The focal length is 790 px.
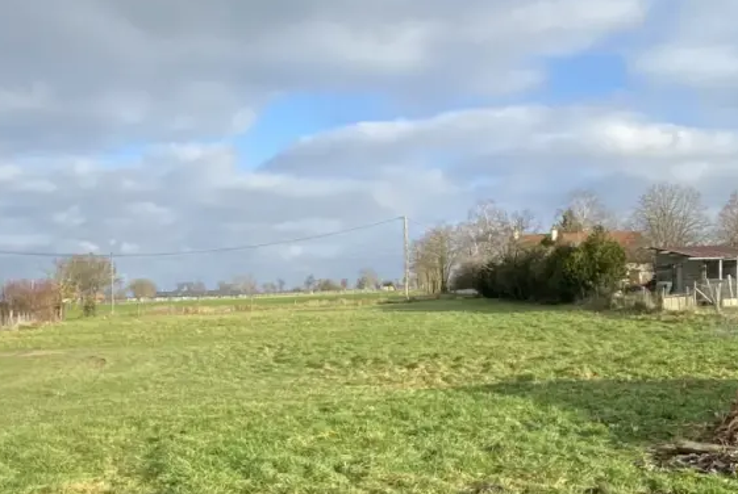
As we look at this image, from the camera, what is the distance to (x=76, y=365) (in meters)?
21.7

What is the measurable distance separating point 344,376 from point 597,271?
68.5 feet

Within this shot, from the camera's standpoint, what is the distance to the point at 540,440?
8623 mm

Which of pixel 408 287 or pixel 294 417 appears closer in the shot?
pixel 294 417

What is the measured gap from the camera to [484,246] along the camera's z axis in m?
74.2

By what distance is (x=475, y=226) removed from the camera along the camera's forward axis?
7841 centimetres

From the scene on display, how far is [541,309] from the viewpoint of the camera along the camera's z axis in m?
35.5

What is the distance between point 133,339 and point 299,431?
24.0 m

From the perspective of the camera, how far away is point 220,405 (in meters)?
12.4

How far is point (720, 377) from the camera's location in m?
12.6

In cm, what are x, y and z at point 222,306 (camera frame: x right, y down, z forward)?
(-1351, 562, 7120)

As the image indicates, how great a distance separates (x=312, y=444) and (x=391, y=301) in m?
53.7

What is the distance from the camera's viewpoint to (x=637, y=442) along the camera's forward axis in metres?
8.50

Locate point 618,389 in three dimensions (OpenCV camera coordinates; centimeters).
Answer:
(369, 216, 1187)

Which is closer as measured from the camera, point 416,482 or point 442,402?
point 416,482

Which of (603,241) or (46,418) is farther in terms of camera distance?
(603,241)

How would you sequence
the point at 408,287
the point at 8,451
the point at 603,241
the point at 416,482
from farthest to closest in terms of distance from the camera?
the point at 408,287, the point at 603,241, the point at 8,451, the point at 416,482

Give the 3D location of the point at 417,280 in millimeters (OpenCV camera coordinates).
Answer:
(4713, 3552, 79278)

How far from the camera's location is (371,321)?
35592 mm

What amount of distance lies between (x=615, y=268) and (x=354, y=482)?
28612mm

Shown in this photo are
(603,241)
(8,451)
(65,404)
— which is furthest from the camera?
(603,241)

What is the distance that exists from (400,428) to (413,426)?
8.2 inches

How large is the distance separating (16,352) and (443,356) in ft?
56.1
